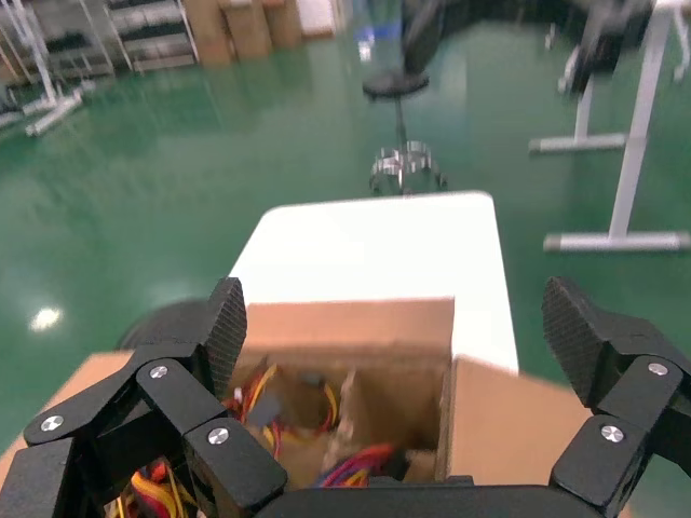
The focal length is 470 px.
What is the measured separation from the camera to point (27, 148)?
3390 mm

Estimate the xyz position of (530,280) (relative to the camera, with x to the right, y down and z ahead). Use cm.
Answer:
(68.6, 7.8, 171.3)

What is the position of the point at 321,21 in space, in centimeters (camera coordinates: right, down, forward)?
(-21.4, -212.7, 421.2)

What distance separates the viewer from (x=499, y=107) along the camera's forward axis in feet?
9.552

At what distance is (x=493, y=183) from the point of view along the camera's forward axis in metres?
2.244

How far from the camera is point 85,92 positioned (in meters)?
4.166

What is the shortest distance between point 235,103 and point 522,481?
12.369 feet

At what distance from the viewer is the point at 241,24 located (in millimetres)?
4034

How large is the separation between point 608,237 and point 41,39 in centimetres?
451.1

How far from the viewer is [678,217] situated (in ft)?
6.100

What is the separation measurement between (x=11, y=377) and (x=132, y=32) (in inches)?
133.38

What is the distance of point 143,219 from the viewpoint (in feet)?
8.336

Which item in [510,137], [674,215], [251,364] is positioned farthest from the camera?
[510,137]

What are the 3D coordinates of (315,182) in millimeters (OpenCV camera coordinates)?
(-165, -429, 2665)

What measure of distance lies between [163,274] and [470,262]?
1644 mm

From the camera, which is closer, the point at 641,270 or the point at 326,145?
the point at 641,270

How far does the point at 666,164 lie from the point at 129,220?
8.941 feet

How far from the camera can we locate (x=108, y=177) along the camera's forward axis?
9.638 feet

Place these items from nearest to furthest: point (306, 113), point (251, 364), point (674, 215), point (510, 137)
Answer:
point (251, 364) → point (674, 215) → point (510, 137) → point (306, 113)

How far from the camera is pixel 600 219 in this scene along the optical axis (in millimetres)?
1939

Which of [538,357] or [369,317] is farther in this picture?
[538,357]

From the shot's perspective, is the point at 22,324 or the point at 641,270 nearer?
the point at 641,270

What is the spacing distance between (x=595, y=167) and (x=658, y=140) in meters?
0.427
